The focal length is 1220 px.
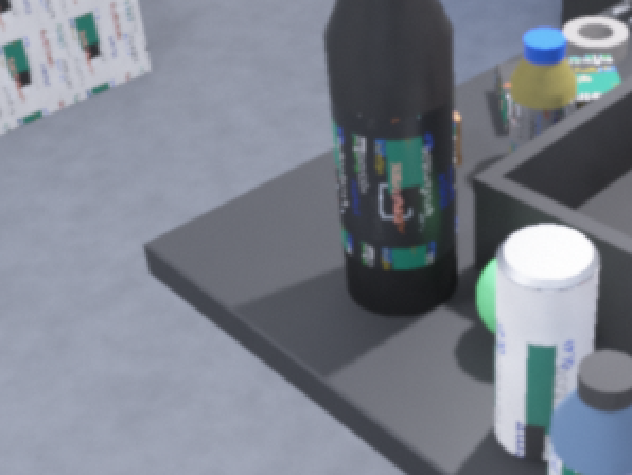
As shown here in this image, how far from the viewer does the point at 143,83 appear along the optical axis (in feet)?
9.184

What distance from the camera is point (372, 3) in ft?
2.239

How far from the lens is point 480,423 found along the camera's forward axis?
713 mm

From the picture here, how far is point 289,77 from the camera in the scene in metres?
2.772

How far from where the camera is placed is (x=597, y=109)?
84.4 centimetres

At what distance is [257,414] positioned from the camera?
6.261 ft

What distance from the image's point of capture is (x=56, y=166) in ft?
8.356

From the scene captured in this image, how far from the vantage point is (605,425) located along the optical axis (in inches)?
22.43
